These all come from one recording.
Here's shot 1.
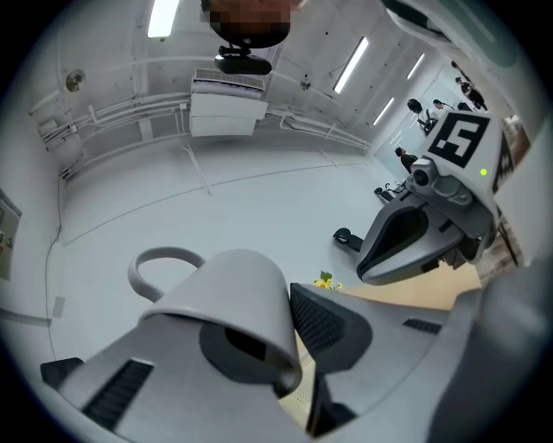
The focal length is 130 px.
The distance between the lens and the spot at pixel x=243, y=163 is 4.9 ft.
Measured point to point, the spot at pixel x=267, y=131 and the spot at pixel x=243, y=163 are 4.2 ft apart.
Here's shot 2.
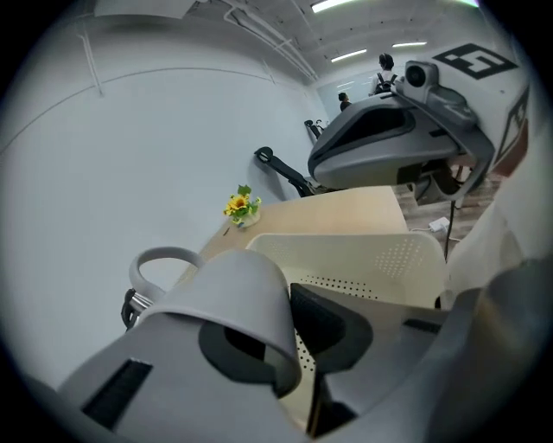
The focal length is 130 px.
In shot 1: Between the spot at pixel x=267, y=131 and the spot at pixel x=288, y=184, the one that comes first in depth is the spot at pixel x=288, y=184.
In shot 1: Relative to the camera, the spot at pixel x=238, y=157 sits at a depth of 4.9 ft.
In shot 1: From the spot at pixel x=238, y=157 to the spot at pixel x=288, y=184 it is 2.4 ft.
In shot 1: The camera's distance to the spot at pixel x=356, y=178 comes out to 8.3 ft.
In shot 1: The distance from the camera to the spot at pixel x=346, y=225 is 5.1 ft.
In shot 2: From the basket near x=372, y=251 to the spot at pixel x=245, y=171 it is 3.7 ft.
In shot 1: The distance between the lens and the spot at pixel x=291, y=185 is 5.1 ft.
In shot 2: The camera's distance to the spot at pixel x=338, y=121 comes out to 0.3 ft.
